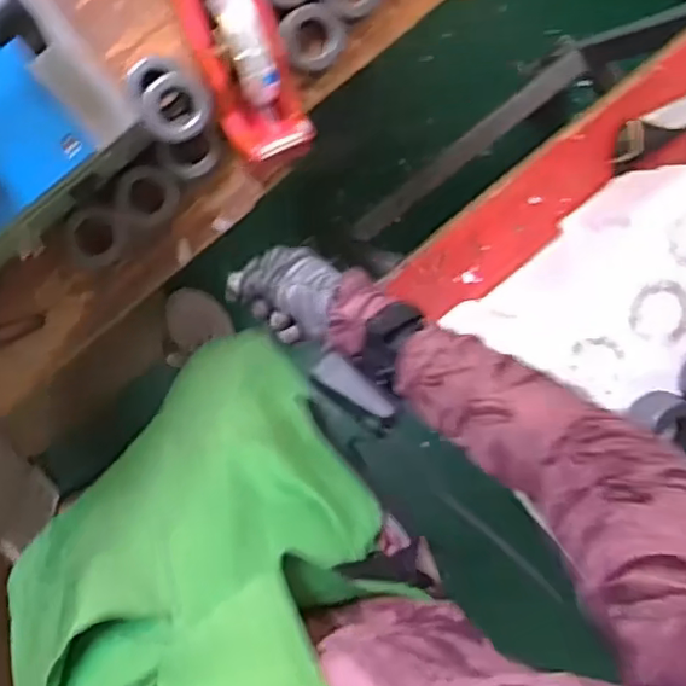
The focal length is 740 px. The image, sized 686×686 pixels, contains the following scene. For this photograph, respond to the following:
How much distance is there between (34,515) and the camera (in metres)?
1.228

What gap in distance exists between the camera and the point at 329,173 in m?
1.348

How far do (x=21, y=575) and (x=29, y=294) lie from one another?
0.350 metres

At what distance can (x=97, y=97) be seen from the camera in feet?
1.714

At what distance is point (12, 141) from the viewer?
0.508 m

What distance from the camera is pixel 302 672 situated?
0.319 m

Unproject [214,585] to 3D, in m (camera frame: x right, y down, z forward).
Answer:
(-0.087, 0.156, 0.499)

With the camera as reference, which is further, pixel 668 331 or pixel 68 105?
pixel 668 331

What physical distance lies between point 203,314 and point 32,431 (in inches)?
14.88

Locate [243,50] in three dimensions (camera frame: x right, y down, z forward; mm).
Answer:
(-85, -249, 602)

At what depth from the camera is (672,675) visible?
0.925 feet

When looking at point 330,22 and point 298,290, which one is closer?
point 298,290

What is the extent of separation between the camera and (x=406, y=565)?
1.718ft

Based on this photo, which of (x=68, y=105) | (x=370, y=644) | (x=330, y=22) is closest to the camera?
(x=370, y=644)

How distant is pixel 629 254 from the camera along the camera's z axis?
26.99 inches

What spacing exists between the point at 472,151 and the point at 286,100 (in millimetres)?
606

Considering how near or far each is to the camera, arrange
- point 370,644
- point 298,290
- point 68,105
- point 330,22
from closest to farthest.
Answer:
point 370,644
point 68,105
point 298,290
point 330,22

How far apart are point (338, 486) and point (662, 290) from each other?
0.340m

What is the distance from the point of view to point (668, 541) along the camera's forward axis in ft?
1.126

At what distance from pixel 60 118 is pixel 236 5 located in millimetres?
180

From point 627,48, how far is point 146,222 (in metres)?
0.825

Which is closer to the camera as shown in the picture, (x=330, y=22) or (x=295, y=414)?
(x=295, y=414)

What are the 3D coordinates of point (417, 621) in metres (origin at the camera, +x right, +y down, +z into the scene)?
(0.036, 0.150, 0.439)
